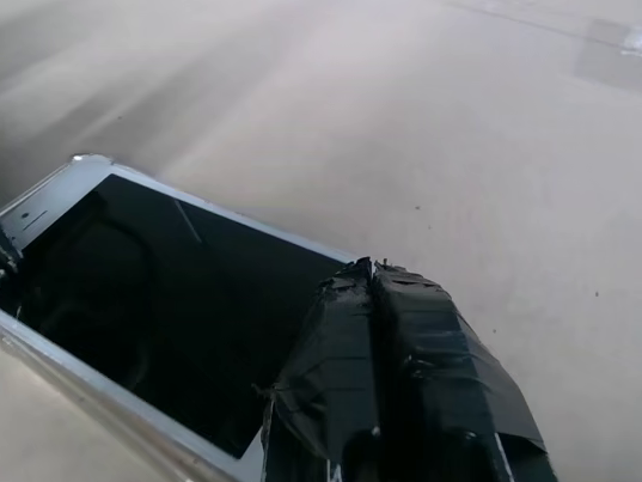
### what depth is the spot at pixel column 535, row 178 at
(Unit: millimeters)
147 millimeters from the camera.

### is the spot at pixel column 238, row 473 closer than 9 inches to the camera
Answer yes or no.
Yes.

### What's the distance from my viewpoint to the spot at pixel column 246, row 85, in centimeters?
Estimated at 18 centimeters.

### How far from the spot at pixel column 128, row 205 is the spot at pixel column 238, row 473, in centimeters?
Straight line: 9 centimeters.

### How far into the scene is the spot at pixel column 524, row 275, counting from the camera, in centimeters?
Maybe 12 centimeters.

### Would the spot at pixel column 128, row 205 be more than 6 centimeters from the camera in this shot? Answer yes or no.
Yes.

